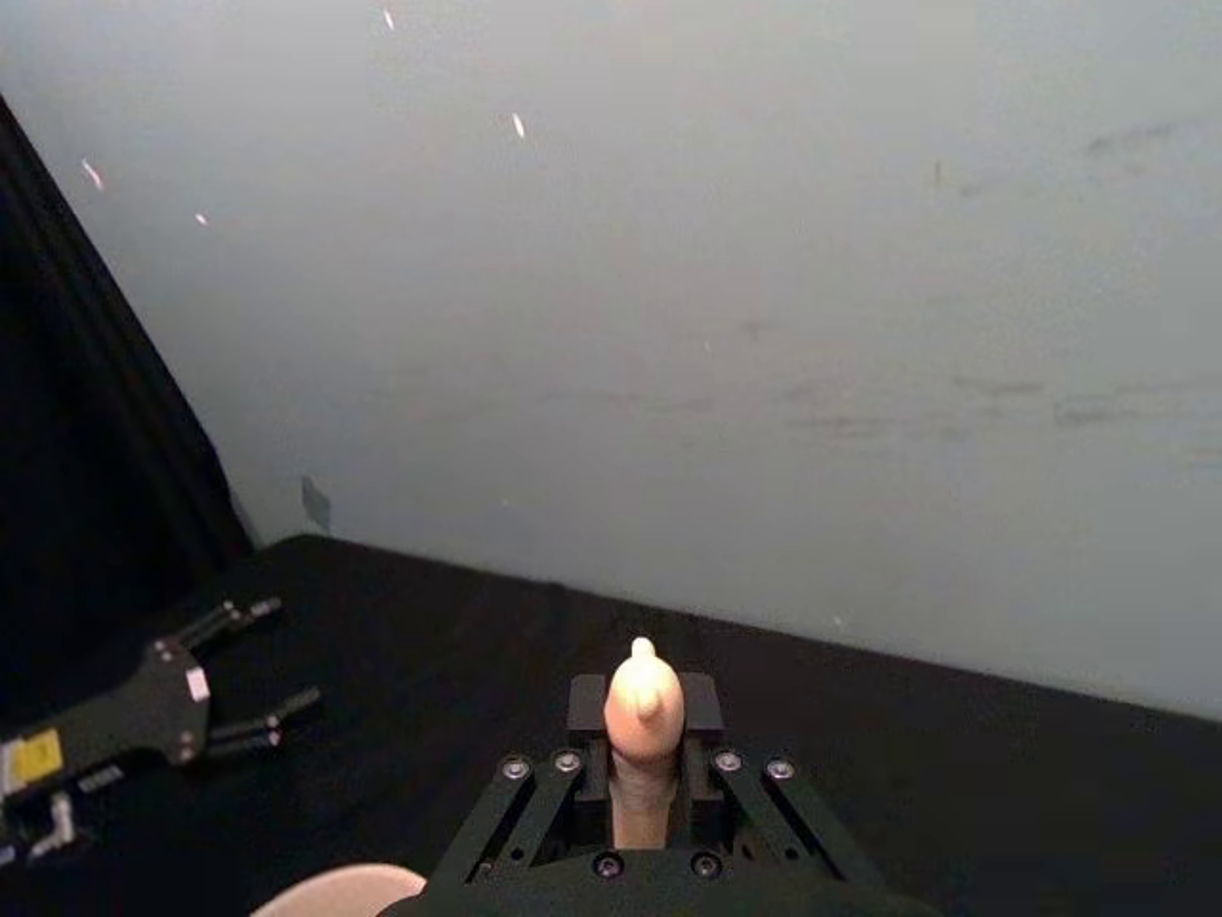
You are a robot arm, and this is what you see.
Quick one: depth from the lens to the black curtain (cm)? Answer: 92.2
